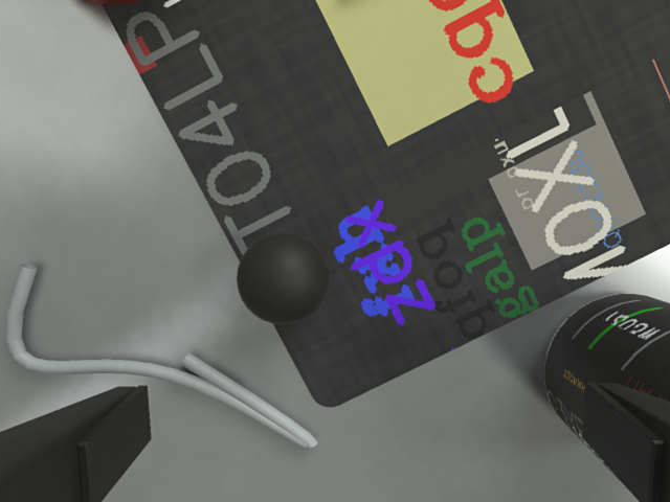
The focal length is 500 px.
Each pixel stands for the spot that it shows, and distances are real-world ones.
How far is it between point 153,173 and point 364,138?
100mm

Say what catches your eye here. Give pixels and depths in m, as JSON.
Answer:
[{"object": "can", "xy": [669, 363], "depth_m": 0.160}]

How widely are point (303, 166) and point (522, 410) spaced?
6.24 inches

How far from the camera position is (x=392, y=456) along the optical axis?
24.5 cm

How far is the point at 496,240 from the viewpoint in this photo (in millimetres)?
232

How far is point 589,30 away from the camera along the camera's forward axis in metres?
0.220

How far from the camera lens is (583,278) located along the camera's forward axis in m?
0.232

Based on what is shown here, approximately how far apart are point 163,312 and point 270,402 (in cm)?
6.8

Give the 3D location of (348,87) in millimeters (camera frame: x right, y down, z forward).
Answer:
(6, -75, 226)

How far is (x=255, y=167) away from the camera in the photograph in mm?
231

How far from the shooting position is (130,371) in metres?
0.238

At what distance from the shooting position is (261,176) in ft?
0.760

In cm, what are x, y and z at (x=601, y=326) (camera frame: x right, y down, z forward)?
(11.1, 3.2, 20.5)

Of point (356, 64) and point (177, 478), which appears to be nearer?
point (356, 64)

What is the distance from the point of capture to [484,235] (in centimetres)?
23.2

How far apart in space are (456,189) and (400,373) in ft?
0.302
